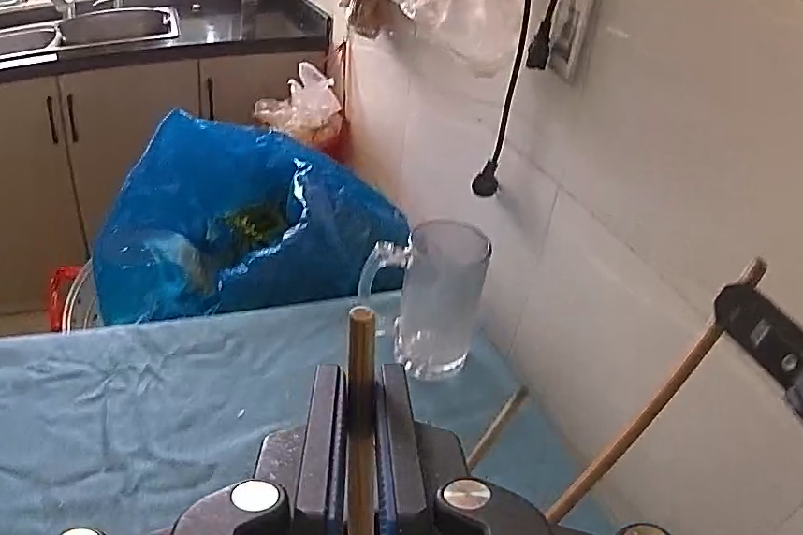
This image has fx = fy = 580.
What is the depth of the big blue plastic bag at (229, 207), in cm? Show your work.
Actual span ≈ 40.7 cm
Opposite edges: (106, 222), (376, 191)
Span in pixels = √((376 - 106)² + (222 - 191)²) = 272 px
Distance = focal length · actual span / span in pixels = 580 · 40.7 / 272 = 86.8 cm
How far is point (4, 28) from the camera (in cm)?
154.2
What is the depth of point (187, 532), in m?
0.069
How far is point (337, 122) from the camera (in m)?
1.349
